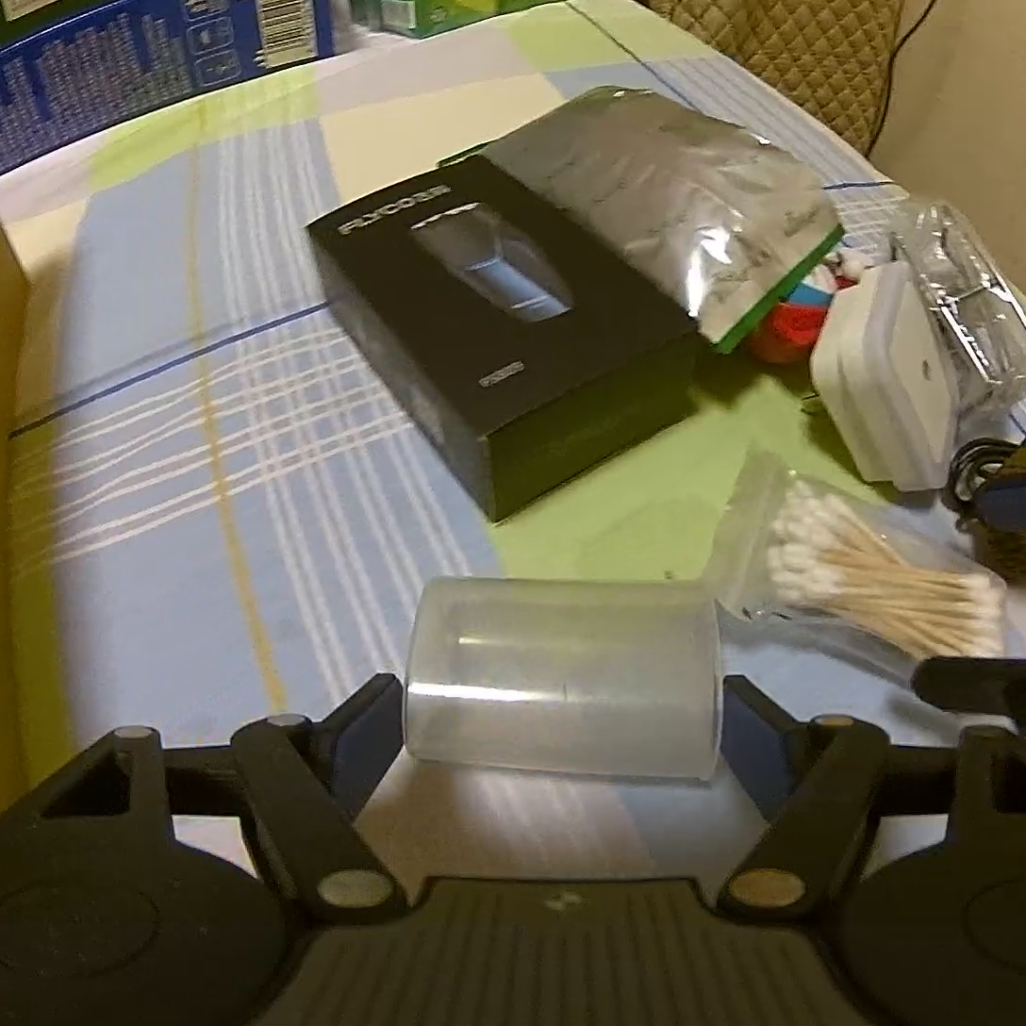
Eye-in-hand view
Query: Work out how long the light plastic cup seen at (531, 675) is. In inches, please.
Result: Roughly 2.6in.
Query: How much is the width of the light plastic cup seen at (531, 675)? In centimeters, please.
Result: Roughly 4.4cm.
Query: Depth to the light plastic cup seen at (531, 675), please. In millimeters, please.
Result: Roughly 143mm.
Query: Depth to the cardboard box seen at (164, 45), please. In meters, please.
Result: Roughly 0.324m.
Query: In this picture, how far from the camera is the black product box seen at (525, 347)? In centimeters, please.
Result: Roughly 19.6cm.
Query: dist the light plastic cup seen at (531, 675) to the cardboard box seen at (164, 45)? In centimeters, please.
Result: Roughly 45.9cm.
